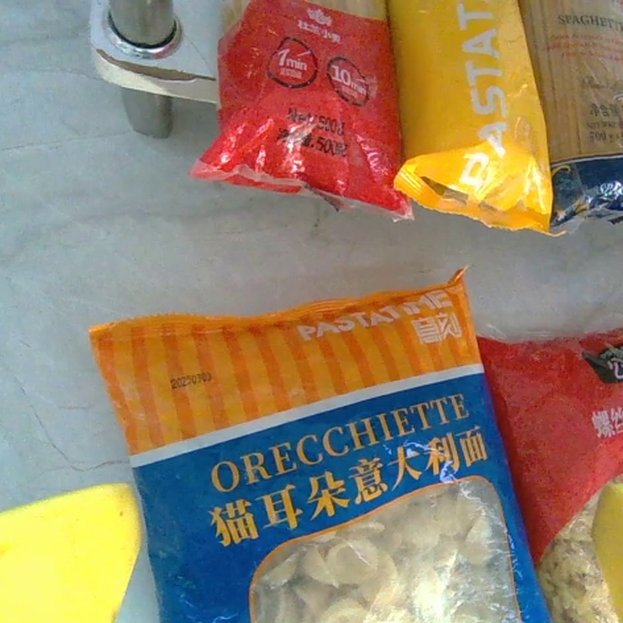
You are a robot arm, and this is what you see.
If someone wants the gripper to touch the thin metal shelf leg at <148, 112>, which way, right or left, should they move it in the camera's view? left
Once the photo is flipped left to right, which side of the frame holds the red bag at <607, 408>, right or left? left
